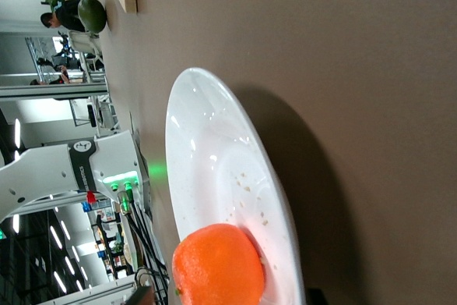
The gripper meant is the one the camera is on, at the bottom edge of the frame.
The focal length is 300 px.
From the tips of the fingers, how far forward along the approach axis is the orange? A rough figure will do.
The along-axis distance from the fingertips to the orange works out to 0.03 m.
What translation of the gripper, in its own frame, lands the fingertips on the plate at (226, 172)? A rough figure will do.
The displacement from the fingertips to the plate in the end-effector frame is 0.01 m to the left, 0.06 m up and 0.08 m forward.
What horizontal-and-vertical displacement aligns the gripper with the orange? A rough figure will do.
The sideways and vertical offset from the gripper's axis to the orange is 0.01 m to the left and 0.00 m up.
